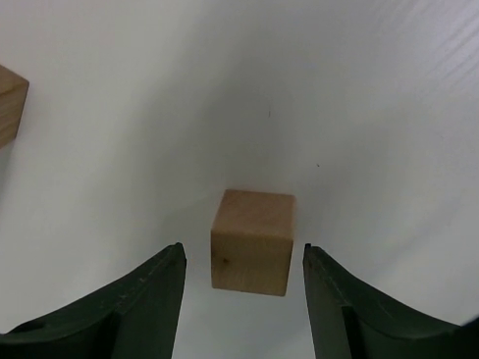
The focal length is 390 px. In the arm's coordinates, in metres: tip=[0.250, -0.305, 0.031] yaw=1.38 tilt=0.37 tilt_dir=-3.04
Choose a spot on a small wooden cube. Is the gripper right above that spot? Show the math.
Small wooden cube: at (253, 242)
Going straight down, the gripper lands at: (242, 252)
Offset right in the image: about 0.005 m
Offset up in the image: about 0.009 m
Image right, in the arm's axes = (cos(yaw), sin(yaw)) = (cos(1.38), sin(1.38)) = (0.190, 0.982)
Image up, in the arm's axes = (-sin(yaw), cos(yaw)) = (-0.982, 0.190)
Move = offset right * image right + offset up * image up = 0.005 * (0.190, 0.982) + 0.009 * (-0.982, 0.190) = (-0.008, 0.007) m
New position = tip + move = (0.250, -0.305) + (-0.008, 0.007) = (0.242, -0.298) m
Length of the move = sqrt((-0.008)^2 + 0.007^2) = 0.011 m
Lined up (within 0.02 m)? 0.011 < 0.02, so yes
